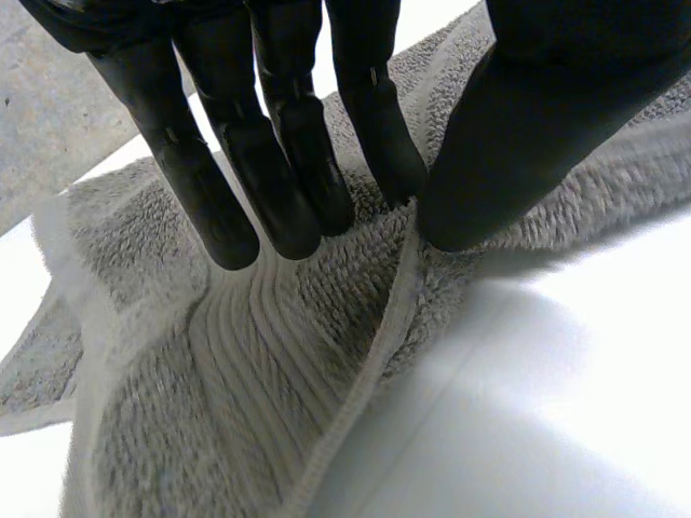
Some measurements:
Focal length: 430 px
From the look of it, the point at column 76, row 107 is 49.0 centimetres from the camera.
Seen from the camera, the point at column 94, row 109 lies at a depth of 50.2 centimetres.
The camera's distance to the point at column 3, row 171 comes out to 46.0 centimetres.
The distance between the lens and the point at column 63, row 119 is 48.4 centimetres.
The picture puts the point at column 70, row 107 at a depth of 48.6 centimetres.
A straight line from the point at column 43, row 152 to the point at column 70, row 107 would be 6.1 centimetres long.
